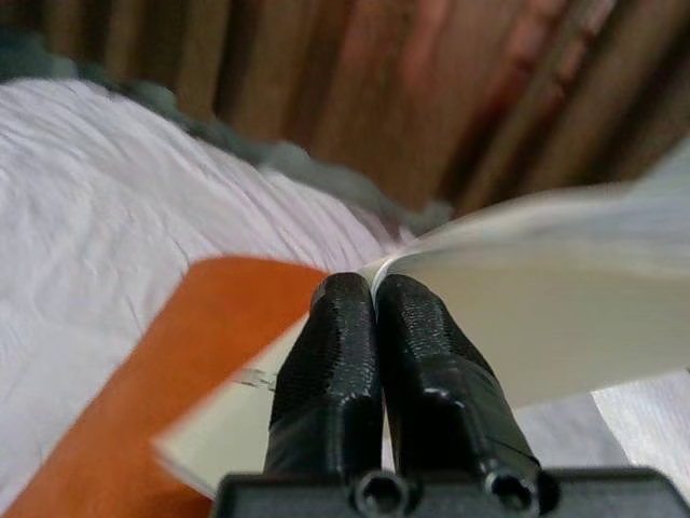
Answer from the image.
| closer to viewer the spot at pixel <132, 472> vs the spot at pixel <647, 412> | The spot at pixel <132, 472>. |
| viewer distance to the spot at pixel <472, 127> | 91.2 cm. |
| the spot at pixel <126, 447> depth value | 28.7 cm. |
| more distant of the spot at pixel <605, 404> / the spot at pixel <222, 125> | The spot at pixel <222, 125>. |
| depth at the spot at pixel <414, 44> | 89.5 cm. |
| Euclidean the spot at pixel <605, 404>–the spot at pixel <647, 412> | 10.1 cm. |
